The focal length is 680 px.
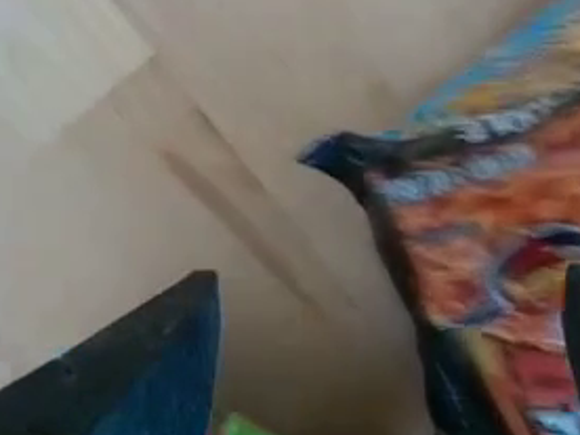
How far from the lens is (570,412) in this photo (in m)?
0.147

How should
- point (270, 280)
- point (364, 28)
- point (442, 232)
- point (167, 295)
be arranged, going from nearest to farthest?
point (167, 295)
point (442, 232)
point (364, 28)
point (270, 280)

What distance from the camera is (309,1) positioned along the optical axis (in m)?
0.190

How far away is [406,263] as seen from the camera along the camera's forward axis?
0.147 meters

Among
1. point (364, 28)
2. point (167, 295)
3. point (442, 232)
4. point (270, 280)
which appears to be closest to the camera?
point (167, 295)

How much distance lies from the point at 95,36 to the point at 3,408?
15.0 cm

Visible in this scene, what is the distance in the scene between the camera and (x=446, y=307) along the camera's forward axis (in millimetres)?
147

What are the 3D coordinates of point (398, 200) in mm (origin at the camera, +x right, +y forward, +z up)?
(23, 142, 4)

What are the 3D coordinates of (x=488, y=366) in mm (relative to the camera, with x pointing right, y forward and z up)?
(44, 149, -33)

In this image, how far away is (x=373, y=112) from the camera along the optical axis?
0.198 m

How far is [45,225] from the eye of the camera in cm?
21.2

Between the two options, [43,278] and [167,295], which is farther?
[43,278]

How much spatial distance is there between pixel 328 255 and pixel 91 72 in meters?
0.088

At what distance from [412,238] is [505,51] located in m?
0.061

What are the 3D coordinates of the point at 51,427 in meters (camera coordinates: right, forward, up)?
(-0.021, 0.061, -0.018)

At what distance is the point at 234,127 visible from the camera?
0.659ft

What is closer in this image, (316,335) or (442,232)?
(442,232)

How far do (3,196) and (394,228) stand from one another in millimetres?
127

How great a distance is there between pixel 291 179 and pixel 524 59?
0.076 metres

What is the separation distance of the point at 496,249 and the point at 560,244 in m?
0.013

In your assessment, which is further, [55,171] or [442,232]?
[55,171]

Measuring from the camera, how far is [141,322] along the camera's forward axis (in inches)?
3.37

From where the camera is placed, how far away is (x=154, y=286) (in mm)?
215
